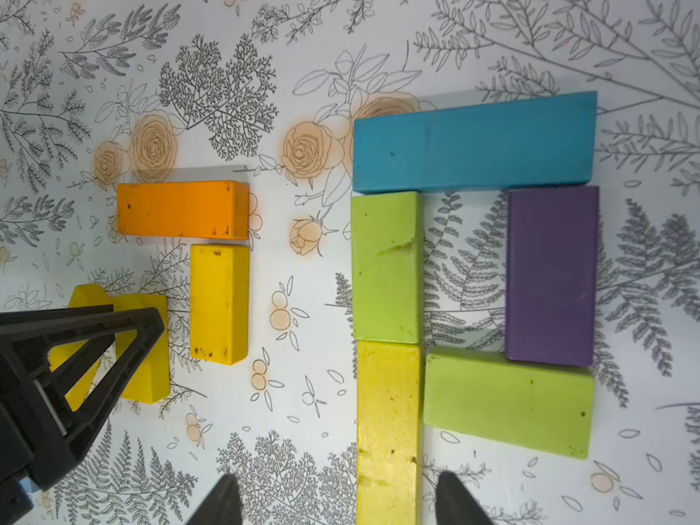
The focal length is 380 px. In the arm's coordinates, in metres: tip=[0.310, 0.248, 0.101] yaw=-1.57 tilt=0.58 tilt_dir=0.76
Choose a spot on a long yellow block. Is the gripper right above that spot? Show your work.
Long yellow block: pixel (389, 364)
Where the gripper would land: (404, 396)
Gap right in the picture ~ -0.007 m
Gap up in the picture ~ 0.013 m
Picture right, in the arm's axes = (cos(yaw), sin(yaw)) = (cos(-1.57), sin(-1.57)) = (0.001, -1.000)
Picture up, in the arm's axes = (-sin(yaw), cos(yaw)) = (1.000, 0.001)
Move = gap right * picture right + gap up * picture up = -0.007 * (0.001, -1.000) + 0.013 * (1.000, 0.001) = (0.013, 0.007) m
Goal = tip + move = (0.310, 0.248) + (0.013, 0.007) = (0.323, 0.255) m
Distance to move = sqrt(0.013**2 + 0.007**2) = 0.015 m
Lined up (within 0.02 m)? 0.015 < 0.02, so yes
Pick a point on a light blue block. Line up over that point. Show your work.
Light blue block: pixel (512, 144)
Where the gripper would land: (404, 396)
Gap right in the picture ~ 0.039 m
Gap up in the picture ~ 0.096 m
Picture right, in the arm's axes = (cos(yaw), sin(yaw)) = (cos(-1.57), sin(-1.57)) = (0.001, -1.000)
Picture up, in the arm's axes = (-sin(yaw), cos(yaw)) = (1.000, 0.001)
Move = gap right * picture right + gap up * picture up = 0.039 * (0.001, -1.000) + 0.096 * (1.000, 0.001) = (0.096, -0.039) m
Goal = tip + move = (0.310, 0.248) + (0.096, -0.039) = (0.406, 0.209) m
Distance to move = sqrt(0.096**2 + (-0.039)**2) = 0.104 m
Lined up before the move (within 0.02 m)? 0.104 >= 0.02, so no
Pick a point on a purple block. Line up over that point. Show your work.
Purple block: pixel (553, 224)
Where the gripper would land: (404, 396)
Gap right in the picture ~ 0.053 m
Gap up in the picture ~ 0.068 m
Picture right, in the arm's axes = (cos(yaw), sin(yaw)) = (cos(-1.57), sin(-1.57)) = (0.001, -1.000)
Picture up, in the arm's axes = (-sin(yaw), cos(yaw)) = (1.000, 0.001)
Move = gap right * picture right + gap up * picture up = 0.053 * (0.001, -1.000) + 0.068 * (1.000, 0.001) = (0.068, -0.053) m
Goal = tip + move = (0.310, 0.248) + (0.068, -0.053) = (0.378, 0.195) m
Distance to move = sqrt(0.068**2 + (-0.053)**2) = 0.086 m
Lined up before the move (within 0.02 m)? 0.086 >= 0.02, so no
